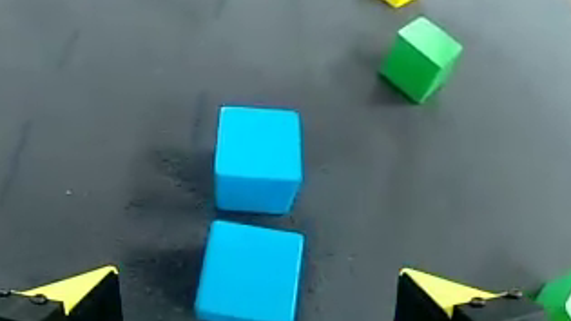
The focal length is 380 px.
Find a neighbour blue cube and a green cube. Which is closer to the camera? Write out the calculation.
Neighbour blue cube: pixel (249, 280), depth: about 10.9 cm
Green cube: pixel (423, 58), depth: about 17.7 cm
Depths: 10.9 < 17.7
Closer to the camera: neighbour blue cube
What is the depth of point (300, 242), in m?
0.118
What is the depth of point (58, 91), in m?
0.179
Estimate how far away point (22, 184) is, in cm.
14.8
